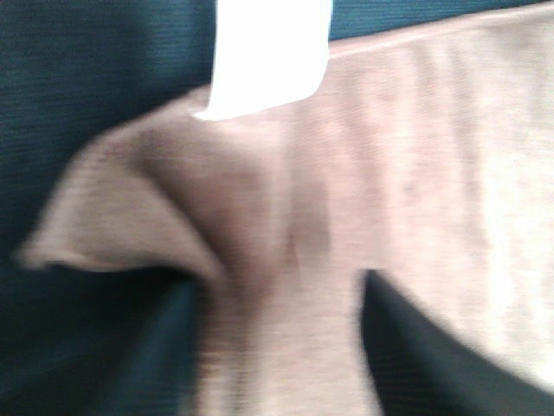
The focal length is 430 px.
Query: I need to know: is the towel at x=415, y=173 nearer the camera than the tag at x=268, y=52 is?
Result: no
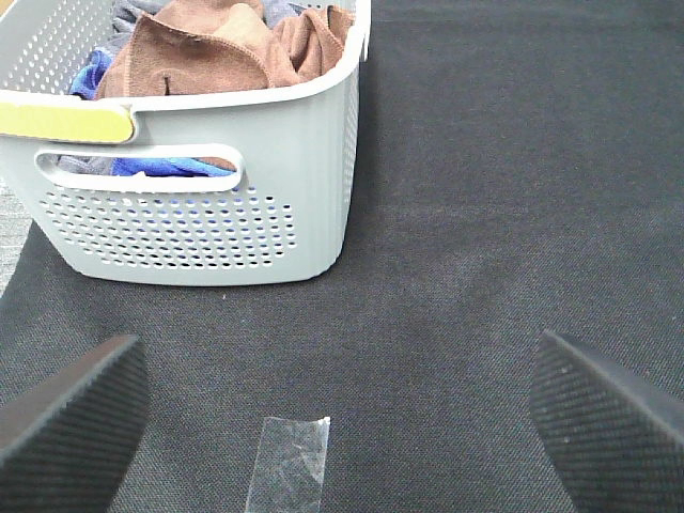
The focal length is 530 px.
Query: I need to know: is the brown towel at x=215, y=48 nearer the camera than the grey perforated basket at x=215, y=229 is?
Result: no
